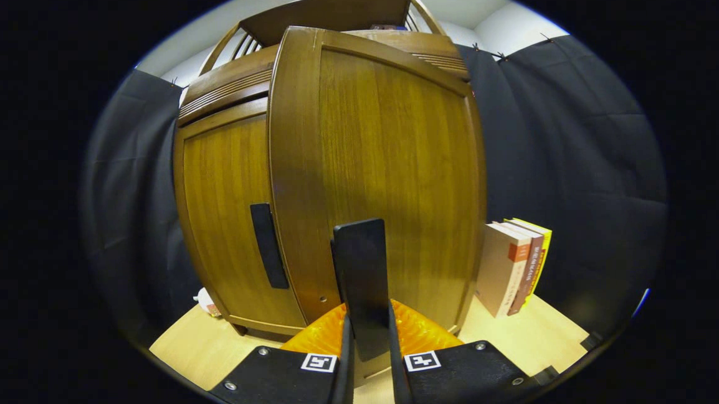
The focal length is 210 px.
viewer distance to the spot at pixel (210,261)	0.32 metres
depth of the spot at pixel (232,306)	0.35 metres
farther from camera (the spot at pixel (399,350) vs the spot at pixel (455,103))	the spot at pixel (455,103)
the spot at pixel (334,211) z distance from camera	0.16 metres
